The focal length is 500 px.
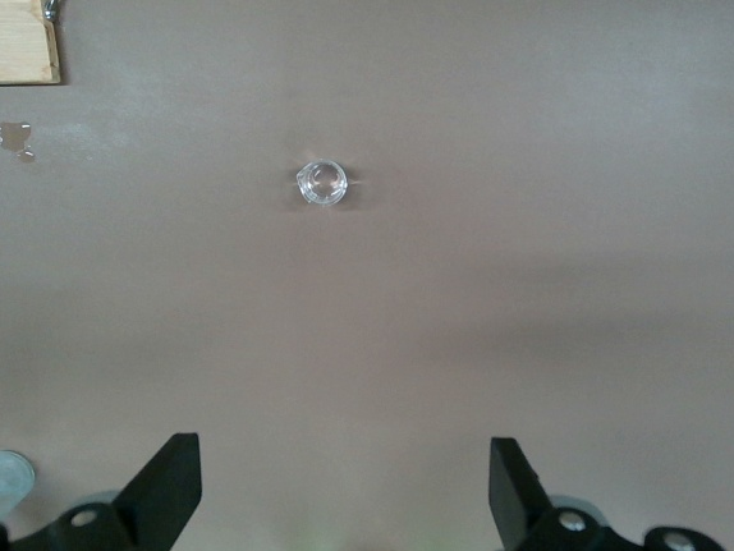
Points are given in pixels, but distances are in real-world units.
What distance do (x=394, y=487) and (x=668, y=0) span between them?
2.204ft

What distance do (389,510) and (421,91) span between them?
542 mm

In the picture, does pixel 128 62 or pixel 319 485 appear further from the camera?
pixel 319 485

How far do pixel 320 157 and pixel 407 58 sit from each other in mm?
145

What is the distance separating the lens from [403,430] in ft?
2.119

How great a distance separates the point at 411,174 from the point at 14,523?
2.251ft

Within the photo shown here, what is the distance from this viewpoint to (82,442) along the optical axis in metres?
0.641

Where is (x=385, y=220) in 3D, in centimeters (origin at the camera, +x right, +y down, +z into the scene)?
(2.2, -6.4, 57.9)

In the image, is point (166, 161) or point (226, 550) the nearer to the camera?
point (166, 161)

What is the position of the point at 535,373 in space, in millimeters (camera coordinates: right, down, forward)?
(216, 126, 629)

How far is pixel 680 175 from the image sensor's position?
57.1 centimetres

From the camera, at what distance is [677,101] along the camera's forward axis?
550 mm

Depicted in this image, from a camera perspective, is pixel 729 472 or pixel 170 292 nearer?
pixel 170 292

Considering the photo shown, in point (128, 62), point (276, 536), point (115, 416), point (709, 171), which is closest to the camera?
point (128, 62)

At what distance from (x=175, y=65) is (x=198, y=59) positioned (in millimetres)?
26

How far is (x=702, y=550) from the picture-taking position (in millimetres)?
90

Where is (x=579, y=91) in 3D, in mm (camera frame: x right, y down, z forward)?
(241, -208, 546)

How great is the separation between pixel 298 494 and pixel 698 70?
71.4 centimetres

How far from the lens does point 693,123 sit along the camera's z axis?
0.556 m

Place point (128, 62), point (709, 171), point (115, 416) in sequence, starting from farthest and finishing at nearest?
point (115, 416) > point (709, 171) > point (128, 62)

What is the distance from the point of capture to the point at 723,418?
650mm

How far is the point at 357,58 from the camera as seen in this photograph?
0.535 metres

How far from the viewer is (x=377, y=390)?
2.071 ft
